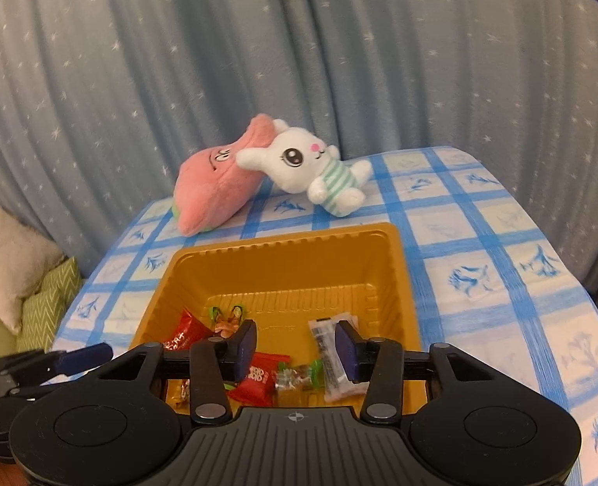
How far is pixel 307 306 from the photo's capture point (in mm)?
320

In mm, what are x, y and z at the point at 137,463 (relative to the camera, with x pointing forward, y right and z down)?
(35, -29, 39)

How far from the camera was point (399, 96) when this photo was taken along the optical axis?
0.557 meters

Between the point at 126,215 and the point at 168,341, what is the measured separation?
70.9 cm

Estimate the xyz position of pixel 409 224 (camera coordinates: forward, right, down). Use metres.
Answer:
(0.393, 0.157, -0.027)

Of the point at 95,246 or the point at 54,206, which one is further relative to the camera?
the point at 95,246

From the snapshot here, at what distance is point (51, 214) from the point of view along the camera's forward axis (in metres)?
0.801

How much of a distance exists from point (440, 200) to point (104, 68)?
80.3cm

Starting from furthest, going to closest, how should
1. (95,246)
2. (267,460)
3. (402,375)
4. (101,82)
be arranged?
(95,246), (101,82), (402,375), (267,460)

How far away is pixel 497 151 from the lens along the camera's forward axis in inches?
23.34

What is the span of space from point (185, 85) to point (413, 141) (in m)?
0.551

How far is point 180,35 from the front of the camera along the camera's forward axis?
493mm

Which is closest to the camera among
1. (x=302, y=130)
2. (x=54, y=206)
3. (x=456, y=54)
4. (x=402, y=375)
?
(x=402, y=375)

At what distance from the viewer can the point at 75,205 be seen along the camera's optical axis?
2.500 ft

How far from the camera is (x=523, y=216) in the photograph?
339 mm

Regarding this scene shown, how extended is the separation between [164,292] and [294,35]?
0.525 m

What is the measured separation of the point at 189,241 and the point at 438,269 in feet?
1.336

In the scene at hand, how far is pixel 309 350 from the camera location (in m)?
0.278

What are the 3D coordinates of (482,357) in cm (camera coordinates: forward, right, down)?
(21.9, 17.4, 10.6)

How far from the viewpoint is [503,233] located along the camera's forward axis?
32.7cm

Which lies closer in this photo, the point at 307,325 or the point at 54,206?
the point at 307,325

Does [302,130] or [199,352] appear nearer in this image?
[199,352]

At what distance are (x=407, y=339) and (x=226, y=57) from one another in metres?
0.694
